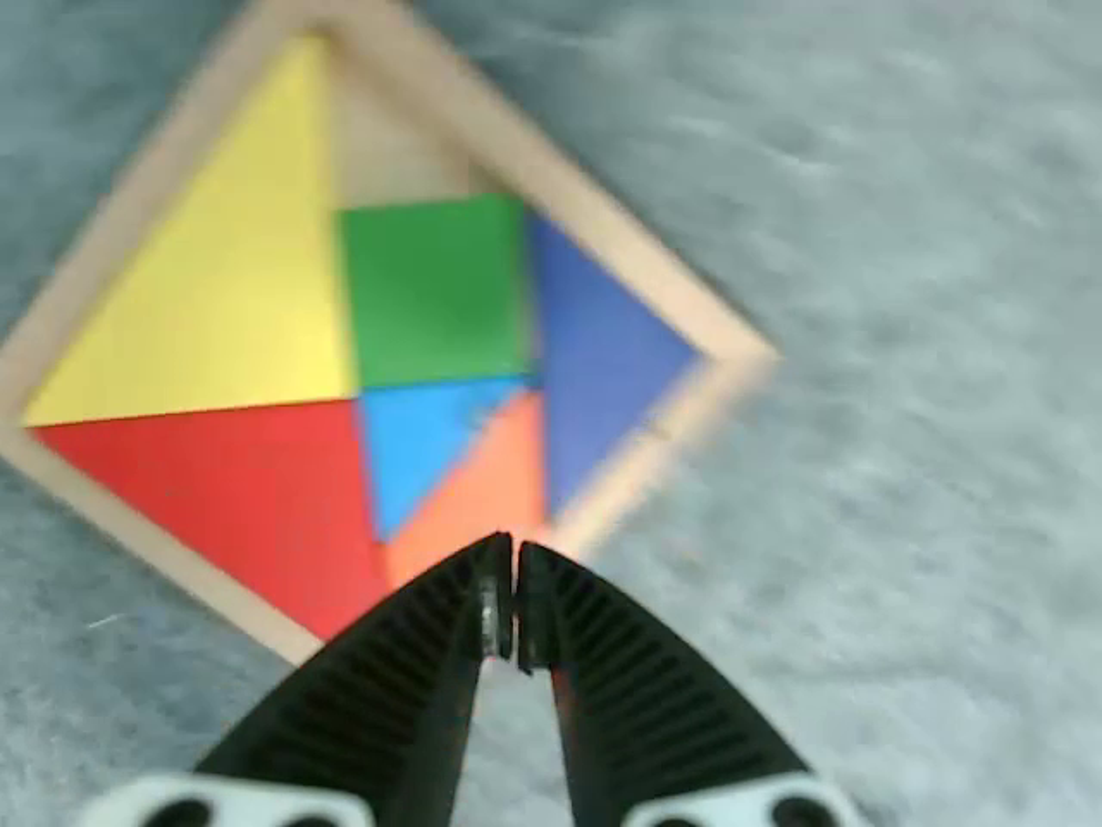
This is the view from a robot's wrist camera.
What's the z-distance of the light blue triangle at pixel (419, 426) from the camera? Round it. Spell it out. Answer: six inches
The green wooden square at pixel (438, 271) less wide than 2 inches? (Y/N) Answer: Y
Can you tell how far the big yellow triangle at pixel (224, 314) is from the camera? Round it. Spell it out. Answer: six inches
